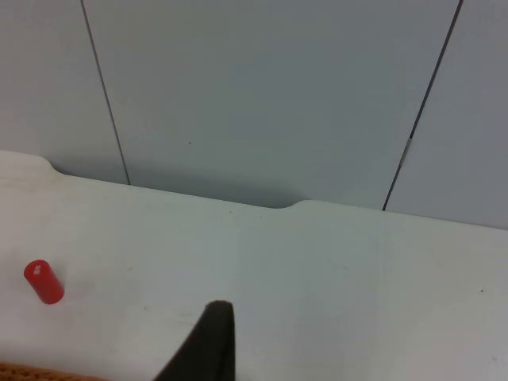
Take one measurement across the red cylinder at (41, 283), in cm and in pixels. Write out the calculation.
Physical span ≈ 2.9 cm
Edges: (34, 289), (54, 275)
Span in the image = √((54 - 34)² + (289 - 275)²) = 24 px
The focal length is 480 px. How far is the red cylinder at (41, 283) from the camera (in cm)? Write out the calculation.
Distance from the camera = focal length · physical span / span in the image = 480 · 2.9 / 24 = 58.0 cm
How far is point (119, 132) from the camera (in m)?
0.710
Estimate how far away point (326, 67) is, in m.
0.559
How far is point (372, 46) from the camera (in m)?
0.529
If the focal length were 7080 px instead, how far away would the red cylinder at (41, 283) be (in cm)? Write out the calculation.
Distance from the camera = focal length · physical span / span in the image = 7080 · 2.9 / 24 = 855.5 cm
